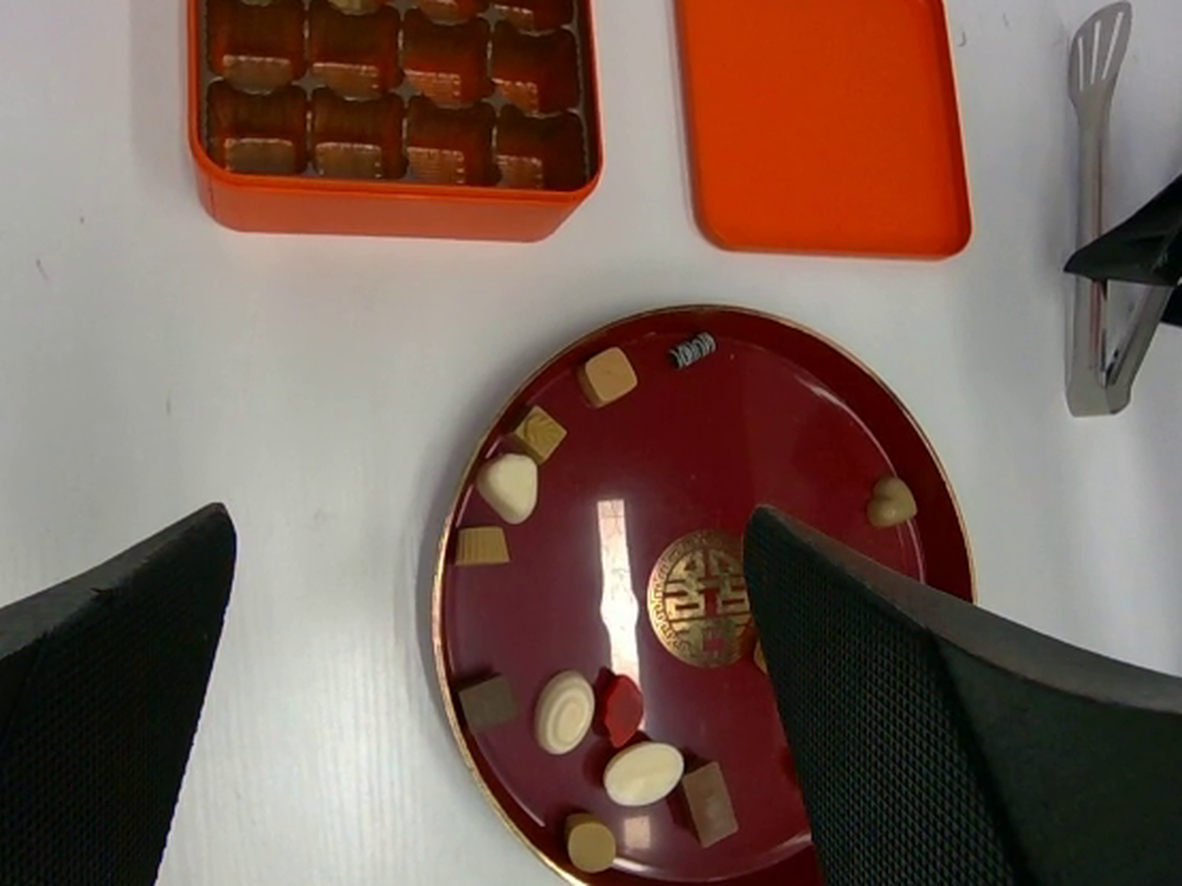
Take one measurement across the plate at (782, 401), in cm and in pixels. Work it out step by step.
True size ~ 29.6 cm
Opposite edges: (550, 866), (815, 336)
Size in pixels = sqrt((815 - 550)**2 + (866 - 336)**2) = 593 px
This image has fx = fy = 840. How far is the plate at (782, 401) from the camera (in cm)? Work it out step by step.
Distance from the camera = focal length * true size / size in pixels = 840 * 29.6 / 593 = 41.9 cm
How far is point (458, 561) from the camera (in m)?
0.389
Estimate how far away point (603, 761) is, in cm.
40.2
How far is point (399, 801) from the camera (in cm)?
38.1
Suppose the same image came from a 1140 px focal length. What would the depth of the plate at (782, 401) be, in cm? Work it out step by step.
Distance from the camera = focal length * true size / size in pixels = 1140 * 29.6 / 593 = 56.9 cm
